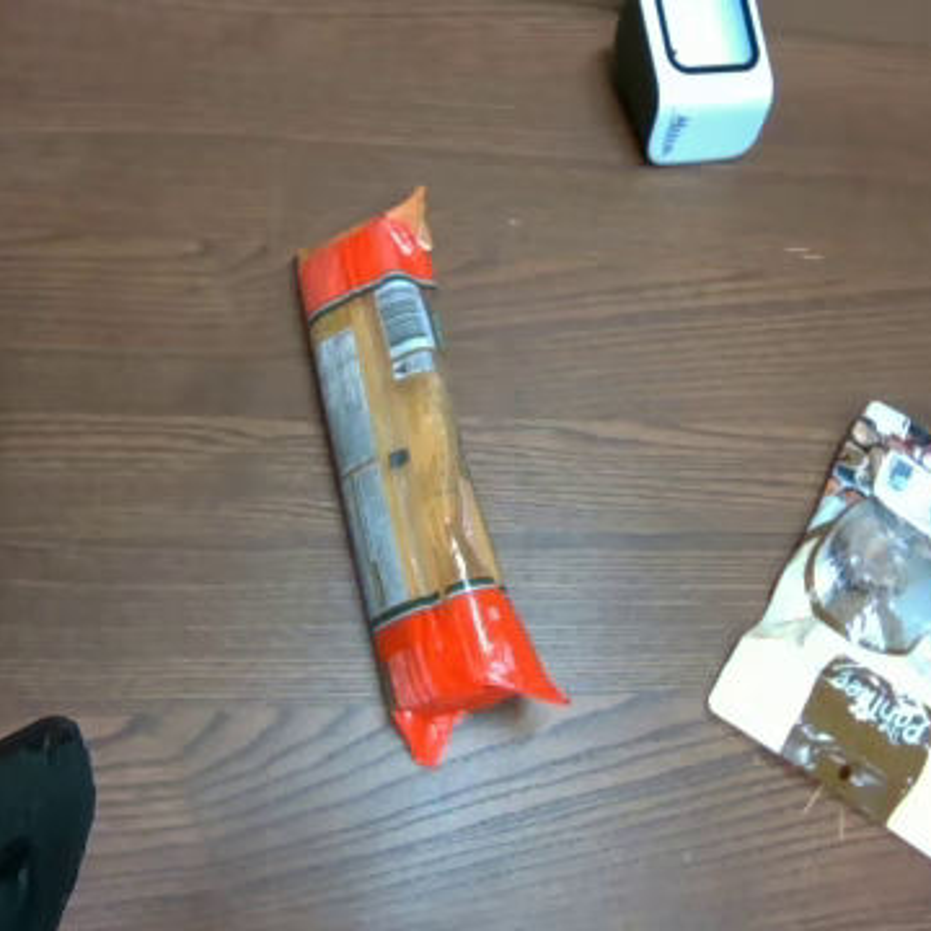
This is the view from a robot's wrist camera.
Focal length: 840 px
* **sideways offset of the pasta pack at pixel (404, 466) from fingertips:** 0.058 metres left
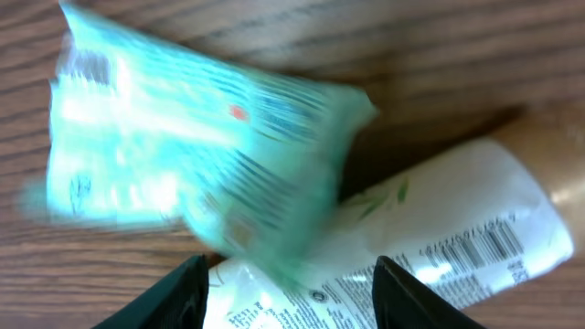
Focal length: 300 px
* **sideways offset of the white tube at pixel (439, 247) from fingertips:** 0.051 metres right
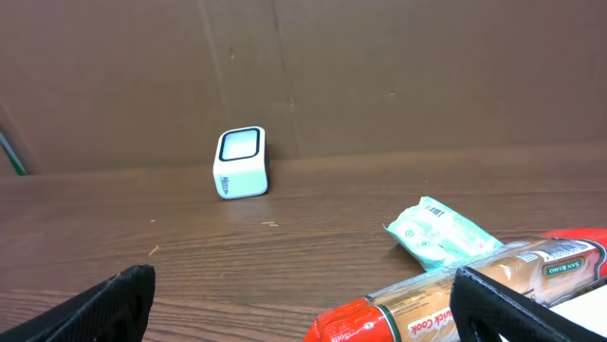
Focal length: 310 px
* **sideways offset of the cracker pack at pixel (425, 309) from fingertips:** 0.089 metres right
